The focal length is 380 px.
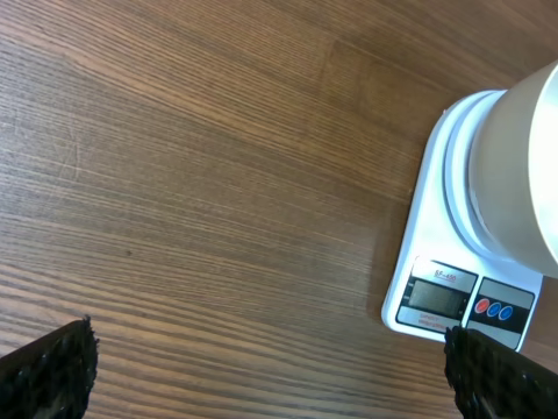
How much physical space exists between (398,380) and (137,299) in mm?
216

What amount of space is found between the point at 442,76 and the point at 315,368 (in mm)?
267

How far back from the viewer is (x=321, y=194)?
0.285m

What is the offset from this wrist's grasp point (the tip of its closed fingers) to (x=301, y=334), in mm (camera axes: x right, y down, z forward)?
(17, 58, 183)

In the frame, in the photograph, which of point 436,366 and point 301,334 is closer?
point 301,334

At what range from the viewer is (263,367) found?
26.7 cm

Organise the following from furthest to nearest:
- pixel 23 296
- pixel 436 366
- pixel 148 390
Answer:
pixel 436 366
pixel 148 390
pixel 23 296

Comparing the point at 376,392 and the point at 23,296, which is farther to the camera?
the point at 376,392

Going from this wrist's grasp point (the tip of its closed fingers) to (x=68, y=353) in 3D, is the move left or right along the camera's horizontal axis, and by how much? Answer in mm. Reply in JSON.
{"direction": "left", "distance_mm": 46}

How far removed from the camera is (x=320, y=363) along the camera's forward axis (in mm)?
283

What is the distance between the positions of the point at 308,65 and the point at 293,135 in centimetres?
5.5

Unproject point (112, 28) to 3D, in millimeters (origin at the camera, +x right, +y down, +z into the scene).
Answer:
(-105, -114, 236)

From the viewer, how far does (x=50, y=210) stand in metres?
0.223

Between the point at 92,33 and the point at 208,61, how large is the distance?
7.2 cm

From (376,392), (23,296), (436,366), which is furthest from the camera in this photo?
(436,366)

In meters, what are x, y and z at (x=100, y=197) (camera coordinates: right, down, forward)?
(-0.110, -0.008, 0.232)

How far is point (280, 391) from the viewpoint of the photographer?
0.271 metres

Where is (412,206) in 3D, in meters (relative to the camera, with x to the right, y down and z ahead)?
(0.107, -0.002, 0.302)

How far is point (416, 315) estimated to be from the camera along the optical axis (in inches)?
11.56

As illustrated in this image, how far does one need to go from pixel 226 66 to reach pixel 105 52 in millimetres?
77

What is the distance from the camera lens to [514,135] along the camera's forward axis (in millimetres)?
231

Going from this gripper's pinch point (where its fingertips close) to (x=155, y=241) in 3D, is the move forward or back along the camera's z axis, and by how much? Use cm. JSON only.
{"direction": "forward", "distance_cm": 14.8}

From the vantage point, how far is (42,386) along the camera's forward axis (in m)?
0.075

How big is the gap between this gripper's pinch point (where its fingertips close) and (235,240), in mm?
170

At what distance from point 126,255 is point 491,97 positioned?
0.292 m

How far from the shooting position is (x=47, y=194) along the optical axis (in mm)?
222

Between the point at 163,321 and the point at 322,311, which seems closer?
the point at 163,321
